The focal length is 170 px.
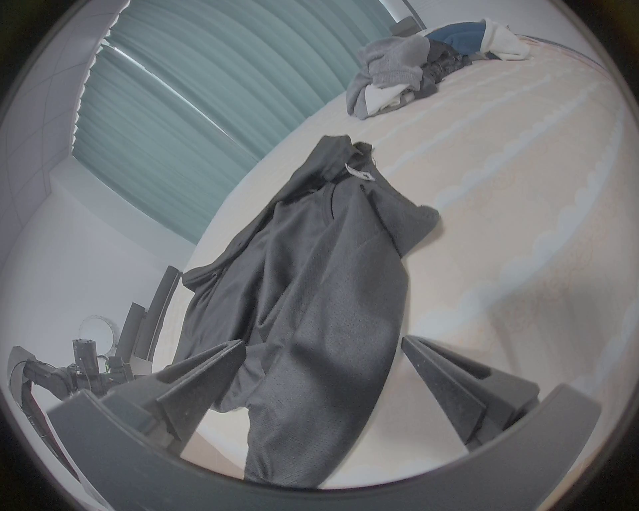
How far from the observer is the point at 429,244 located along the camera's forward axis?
10.3cm

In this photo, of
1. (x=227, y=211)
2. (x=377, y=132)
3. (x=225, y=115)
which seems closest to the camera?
(x=377, y=132)

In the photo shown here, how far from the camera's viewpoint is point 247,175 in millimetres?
1140

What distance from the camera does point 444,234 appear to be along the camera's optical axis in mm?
100

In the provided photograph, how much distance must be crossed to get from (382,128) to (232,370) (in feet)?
1.107

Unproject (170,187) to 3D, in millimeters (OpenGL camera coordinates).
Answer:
(-1688, 768, -1495)

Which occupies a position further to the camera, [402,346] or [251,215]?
[251,215]

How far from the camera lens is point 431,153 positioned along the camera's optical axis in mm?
139

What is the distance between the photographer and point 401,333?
0.288ft

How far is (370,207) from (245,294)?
176 millimetres

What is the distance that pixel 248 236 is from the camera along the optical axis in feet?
1.002

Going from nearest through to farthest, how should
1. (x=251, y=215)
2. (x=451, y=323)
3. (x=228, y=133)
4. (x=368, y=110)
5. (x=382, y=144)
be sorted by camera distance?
(x=451, y=323) → (x=382, y=144) → (x=368, y=110) → (x=251, y=215) → (x=228, y=133)

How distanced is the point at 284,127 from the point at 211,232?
3.529 feet

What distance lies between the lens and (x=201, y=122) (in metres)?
1.080

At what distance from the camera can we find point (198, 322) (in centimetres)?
28.2

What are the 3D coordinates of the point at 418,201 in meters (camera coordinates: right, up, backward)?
(0.081, 0.045, -0.126)

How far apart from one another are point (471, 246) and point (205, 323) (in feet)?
1.207

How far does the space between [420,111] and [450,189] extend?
184 millimetres

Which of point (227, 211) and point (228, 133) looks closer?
point (227, 211)

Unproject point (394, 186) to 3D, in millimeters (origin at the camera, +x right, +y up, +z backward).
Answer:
(72, 66, -150)

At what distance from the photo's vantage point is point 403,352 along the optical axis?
8.2 centimetres

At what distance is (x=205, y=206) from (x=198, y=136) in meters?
0.808

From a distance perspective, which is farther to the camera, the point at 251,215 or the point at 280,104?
the point at 280,104
